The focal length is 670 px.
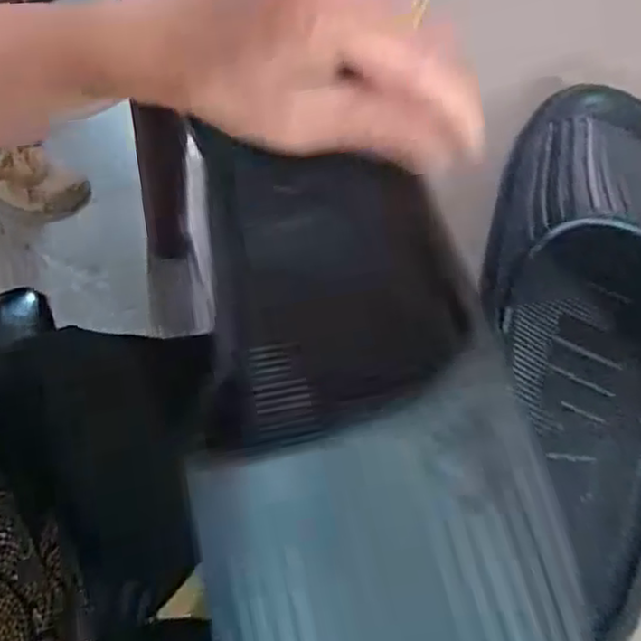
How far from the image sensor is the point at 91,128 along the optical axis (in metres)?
1.184

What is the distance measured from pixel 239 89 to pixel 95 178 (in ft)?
3.664

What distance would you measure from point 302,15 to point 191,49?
46 mm

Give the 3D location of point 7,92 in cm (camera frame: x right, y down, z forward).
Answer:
(-14.4, -10.5, 27.6)

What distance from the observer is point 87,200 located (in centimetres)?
116.6

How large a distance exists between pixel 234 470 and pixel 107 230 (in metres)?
1.006

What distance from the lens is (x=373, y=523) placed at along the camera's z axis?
0.700ft

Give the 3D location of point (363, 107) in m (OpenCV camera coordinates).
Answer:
(0.013, -0.072, 0.211)

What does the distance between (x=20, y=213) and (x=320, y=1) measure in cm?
110.5

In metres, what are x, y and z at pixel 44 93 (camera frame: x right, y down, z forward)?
(-0.123, -0.102, 0.271)

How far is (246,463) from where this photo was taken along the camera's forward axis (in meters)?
0.216

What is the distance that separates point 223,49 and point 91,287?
38.18 inches

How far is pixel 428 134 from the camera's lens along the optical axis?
0.214 metres

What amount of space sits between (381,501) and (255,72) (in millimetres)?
140

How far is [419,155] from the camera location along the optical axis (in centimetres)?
22.0

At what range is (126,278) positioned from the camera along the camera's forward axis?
3.685ft

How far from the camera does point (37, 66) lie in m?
0.262

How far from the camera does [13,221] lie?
44.47 inches
